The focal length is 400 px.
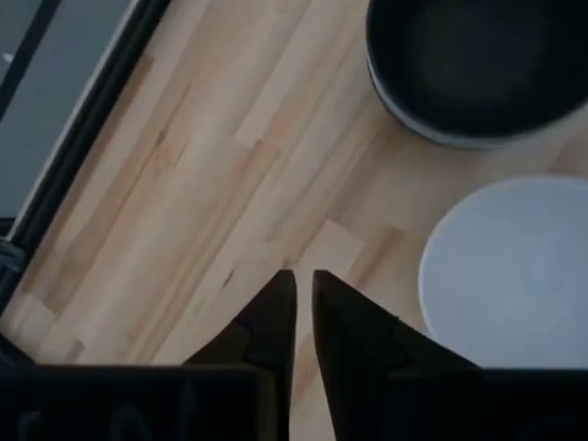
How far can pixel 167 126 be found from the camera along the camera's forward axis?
1.299 ft

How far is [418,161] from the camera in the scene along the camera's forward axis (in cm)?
36.0

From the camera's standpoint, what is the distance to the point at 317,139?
373 mm

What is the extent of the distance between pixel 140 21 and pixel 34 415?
1.442 feet

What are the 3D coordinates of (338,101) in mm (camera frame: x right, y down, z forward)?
(41, -111, 371)

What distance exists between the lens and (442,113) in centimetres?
27.1

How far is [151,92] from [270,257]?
20.9 cm

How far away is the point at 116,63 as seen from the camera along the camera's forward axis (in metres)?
0.40

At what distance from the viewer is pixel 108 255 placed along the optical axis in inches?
15.85

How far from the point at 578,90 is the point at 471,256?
139 millimetres

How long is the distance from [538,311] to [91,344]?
0.42 m

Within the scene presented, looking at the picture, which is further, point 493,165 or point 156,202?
point 156,202

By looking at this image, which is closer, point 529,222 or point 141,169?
point 529,222

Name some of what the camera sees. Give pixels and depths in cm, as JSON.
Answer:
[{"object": "white bowl", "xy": [545, 276], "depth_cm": 33.0}]

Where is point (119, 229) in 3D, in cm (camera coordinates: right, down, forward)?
(-18.1, 1.0, 40.1)

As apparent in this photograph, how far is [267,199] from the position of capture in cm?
37.9

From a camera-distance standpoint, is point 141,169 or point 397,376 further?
point 141,169

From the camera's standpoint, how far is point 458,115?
274 millimetres
